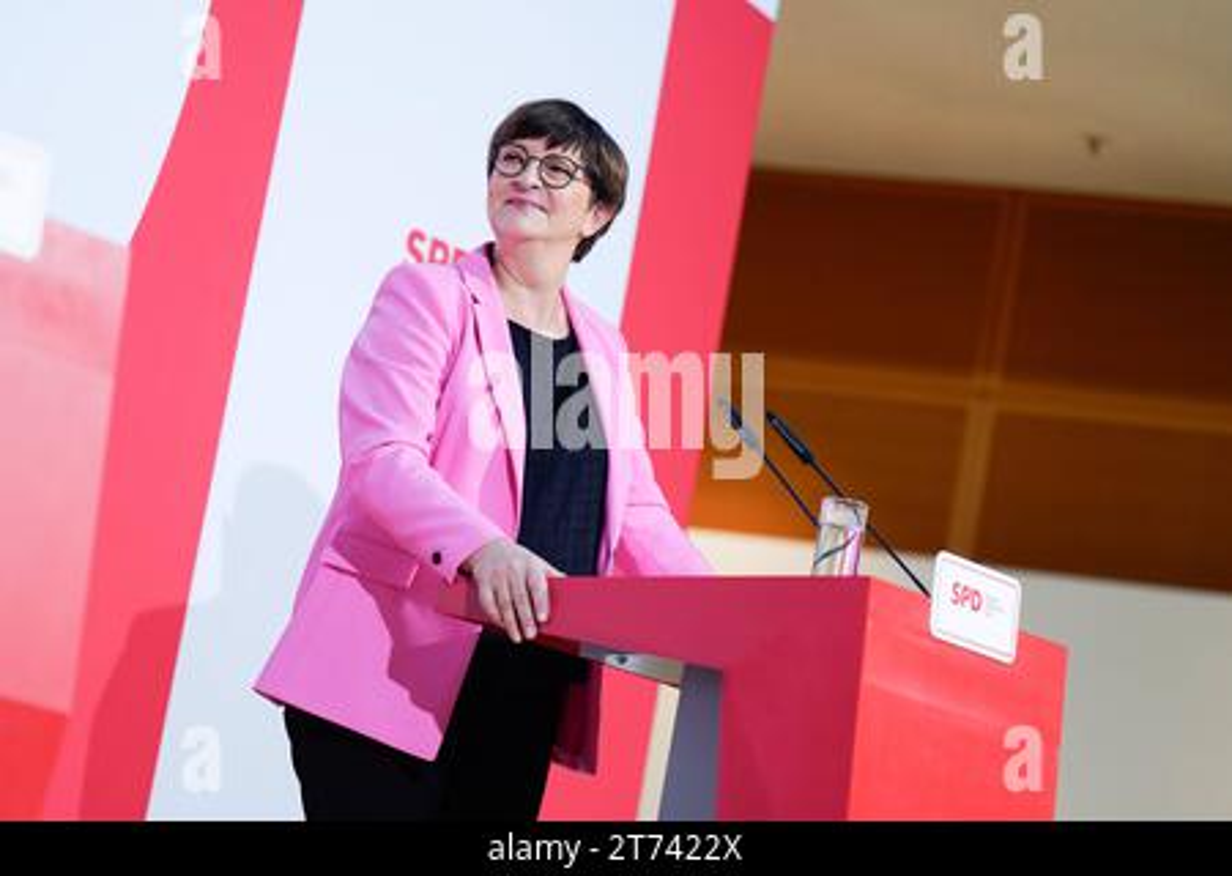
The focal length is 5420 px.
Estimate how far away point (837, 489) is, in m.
7.268
